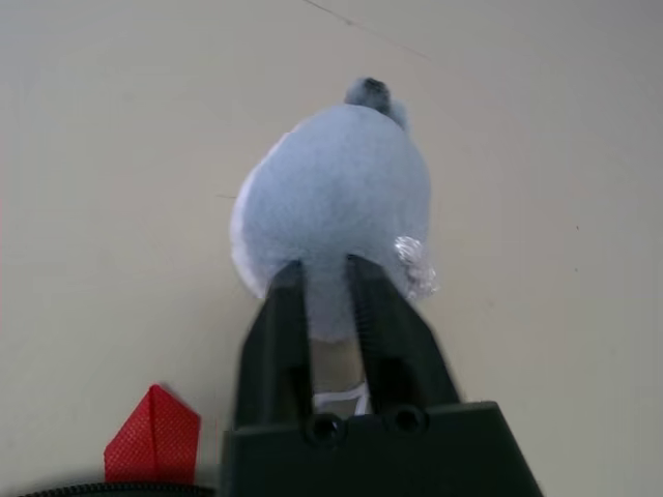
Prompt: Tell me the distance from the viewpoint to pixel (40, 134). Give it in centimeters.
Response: 18.1

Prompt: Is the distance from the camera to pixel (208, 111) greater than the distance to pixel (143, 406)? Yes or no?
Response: Yes.

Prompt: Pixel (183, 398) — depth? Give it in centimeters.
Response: 15.4

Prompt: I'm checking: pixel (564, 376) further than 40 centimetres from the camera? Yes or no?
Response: No.

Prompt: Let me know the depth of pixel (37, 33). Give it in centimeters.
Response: 19.8

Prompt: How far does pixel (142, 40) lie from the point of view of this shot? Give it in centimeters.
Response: 21.3

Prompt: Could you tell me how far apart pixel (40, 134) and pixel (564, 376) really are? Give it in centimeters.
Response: 27.5

